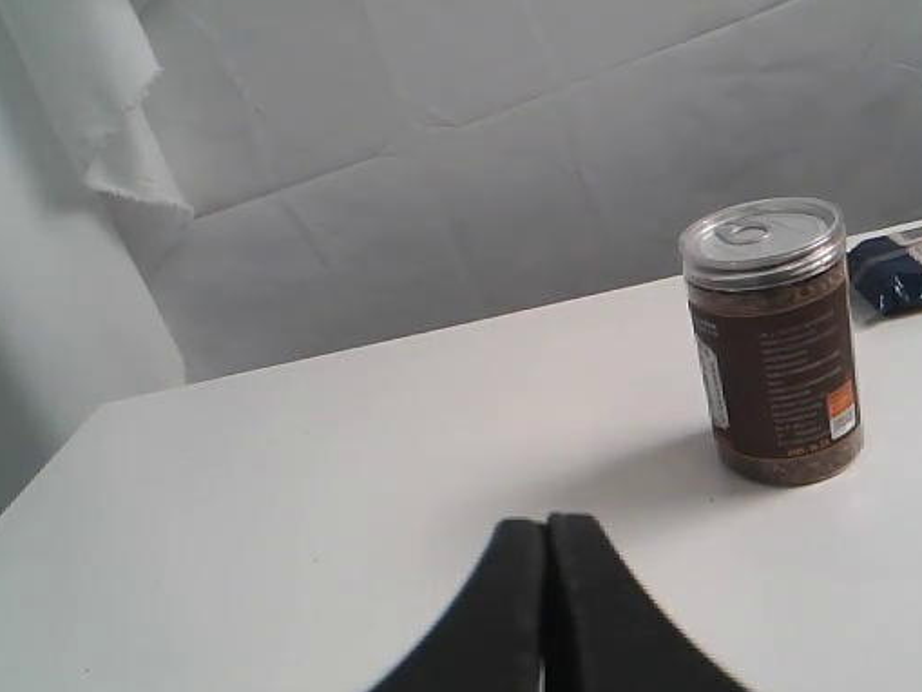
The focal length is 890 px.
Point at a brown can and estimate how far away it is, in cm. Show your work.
Location: (772, 339)
Edges: (759, 201), (783, 484)
Span in the image = sqrt((783 - 759)^2 + (484 - 201)^2) = 284 px
True span ≈ 13.1 cm
Distance = focal length * true span / span in the image = 890 * 13.1 / 284 = 41.1 cm
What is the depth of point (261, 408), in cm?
64.1
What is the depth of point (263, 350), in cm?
90.6
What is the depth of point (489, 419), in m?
0.543
